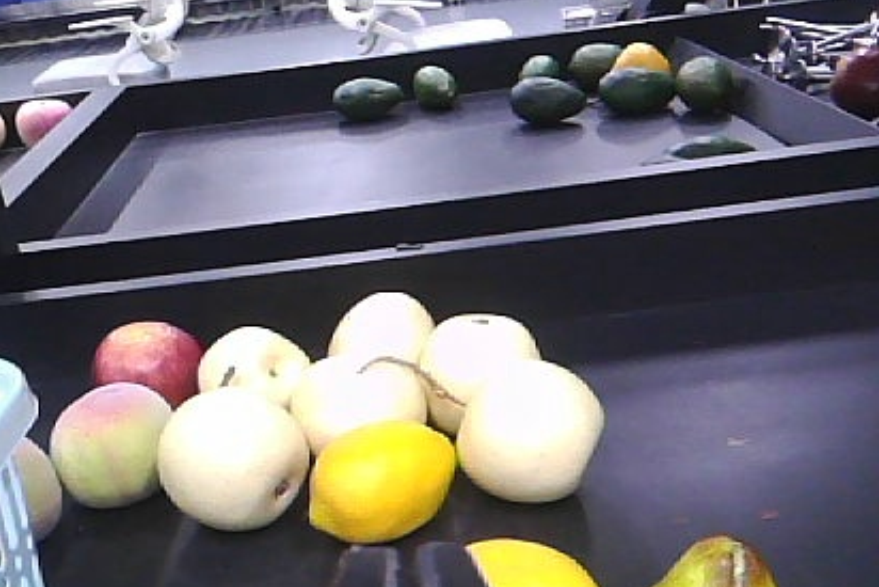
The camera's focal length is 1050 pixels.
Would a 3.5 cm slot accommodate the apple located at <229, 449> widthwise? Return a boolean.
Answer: False
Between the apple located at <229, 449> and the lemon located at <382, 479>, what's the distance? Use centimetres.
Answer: About 9.0 cm
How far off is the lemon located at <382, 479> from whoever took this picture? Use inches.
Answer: About 22.5 in
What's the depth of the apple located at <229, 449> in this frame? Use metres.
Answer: About 0.593 m
